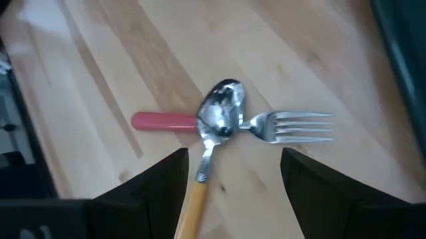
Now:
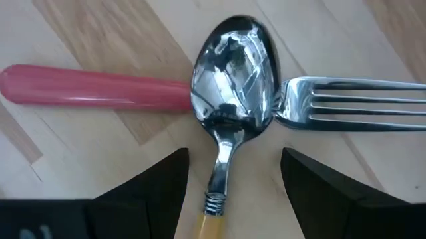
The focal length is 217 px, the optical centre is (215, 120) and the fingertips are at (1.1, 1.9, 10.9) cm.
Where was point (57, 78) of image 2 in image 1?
[152, 117]
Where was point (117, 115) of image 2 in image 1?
[175, 135]
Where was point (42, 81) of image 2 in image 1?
[146, 119]
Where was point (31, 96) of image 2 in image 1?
[142, 126]
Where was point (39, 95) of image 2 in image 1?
[145, 126]
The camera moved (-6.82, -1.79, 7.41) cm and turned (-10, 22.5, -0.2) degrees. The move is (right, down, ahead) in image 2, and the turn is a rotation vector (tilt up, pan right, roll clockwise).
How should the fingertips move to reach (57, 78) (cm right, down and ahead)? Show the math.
In image 1: (152, 117)
Lens distortion: small, but there's too little parallax to triangulate reliably
Depth ≈ 9.5 cm
Right of the camera = (x - centre x) * depth / focal length = (57 - 215) * 9.5 / 217 = -6.9 cm
Down from the camera = (y - centre y) * depth / focal length = (78 - 120) * 9.5 / 217 = -1.8 cm
From the fingertips = (right, down, depth) - fingertips = (-6.9, -1.8, 9.5) - (1.1, 1.9, 10.9) = (-8.0, -3.7, -1.4) cm
Would the fingertips close on that exact spot? no
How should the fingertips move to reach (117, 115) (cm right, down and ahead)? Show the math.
In image 1: (175, 135)
Lens distortion: small
Without the rotation = (175, 135) rotated by (10, -22.5, 0.2) degrees = (74, 95)
Disparity in x = 74 - 117 = -43 px
Pixels from centre = 74 - 215 = -141 px
Depth = (focal length * move right - pixels from centre * move ahead) / disparity = (217 * (-6.82) - (-141) * 7.41) / (-43) = (-1479.94 - (-1044.81)) / (-43) = -435.13 / (-43) = 10.1 cm
Right of the camera = (x - centre x) * depth / focal length = (117 - 215) * 10.1 / 217 = -4.6 cm
Down from the camera = (y - centre y) * depth / focal length = (115 - 120) * 10.1 / 217 = -0.2 cm
From the fingertips = (right, down, depth) - fingertips = (-4.6, -0.2, 10.1) - (1.1, 1.9, 10.9) = (-5.7, -2.1, -0.8) cm
Would the fingertips close on that exact spot? no
